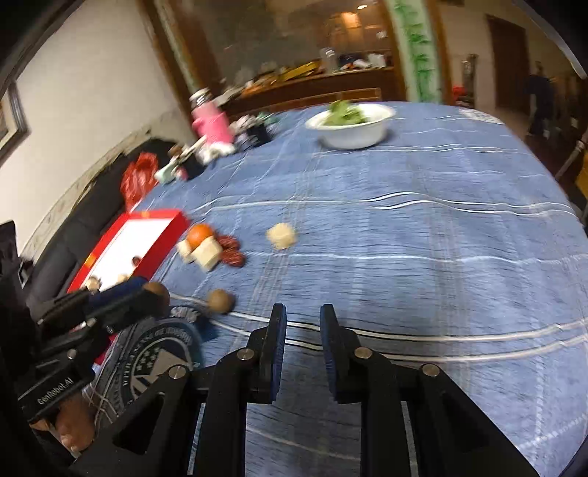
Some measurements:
1. Could you tell me how far apart the spot at [264, 397] and the spot at [198, 243] really are (cm)?
about 21.4 centimeters
2. Is it the case that the spot at [359, 404] lies farther from the camera than the spot at [306, 214]?
nope
3. I need the actual distance from the spot at [403, 152] to the spot at [306, 214], not the on-screen one. (Unit: cm)
about 19.5 centimeters
4. From the camera, how far is the spot at [264, 397] (cm)?
about 6.3 centimeters
5. Estimate depth: the spot at [264, 153]. (Unit: cm)
about 41.9 centimeters
6. Which is further off, the spot at [403, 152] or the spot at [198, 243]?
the spot at [403, 152]
7. depth of the spot at [321, 248]
(Unit: cm)
about 21.1 centimeters
8. How far is the spot at [264, 153] from the spot at [359, 404] (cm)?
about 43.6 centimeters
